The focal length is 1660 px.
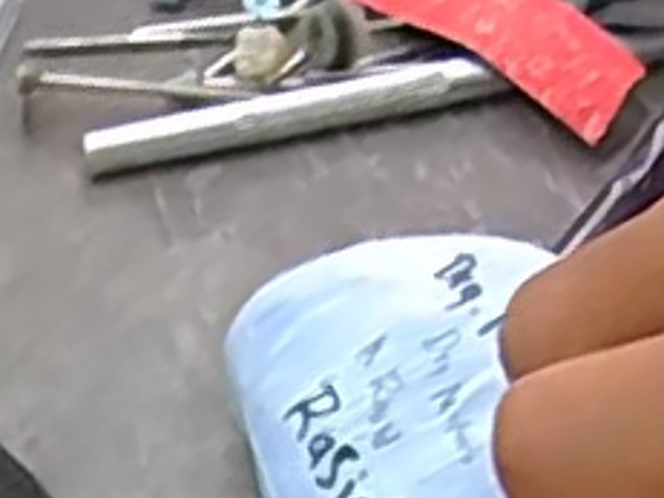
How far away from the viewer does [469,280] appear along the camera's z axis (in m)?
0.240

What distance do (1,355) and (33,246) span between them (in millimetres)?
23

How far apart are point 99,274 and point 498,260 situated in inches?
3.02

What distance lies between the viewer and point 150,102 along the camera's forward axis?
308mm

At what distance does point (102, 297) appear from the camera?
282 mm

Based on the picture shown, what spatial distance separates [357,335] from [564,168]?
0.260 ft

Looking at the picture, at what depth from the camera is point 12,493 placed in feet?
0.640

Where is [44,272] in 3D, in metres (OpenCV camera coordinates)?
(-0.049, 0.004, 0.285)

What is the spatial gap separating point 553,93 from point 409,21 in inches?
1.27

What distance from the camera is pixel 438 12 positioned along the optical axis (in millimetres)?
312

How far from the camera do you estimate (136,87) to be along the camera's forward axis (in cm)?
30.7

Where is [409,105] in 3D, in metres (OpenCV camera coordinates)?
(0.014, -0.026, 0.306)

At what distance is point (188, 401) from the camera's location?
268 mm

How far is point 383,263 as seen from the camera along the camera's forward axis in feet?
0.811

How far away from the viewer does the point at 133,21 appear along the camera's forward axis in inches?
12.69

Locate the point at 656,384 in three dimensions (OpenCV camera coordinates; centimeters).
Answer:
(3.1, 1.3, 16.1)

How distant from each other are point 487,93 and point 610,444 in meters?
0.153

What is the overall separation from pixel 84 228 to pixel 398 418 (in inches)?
3.32
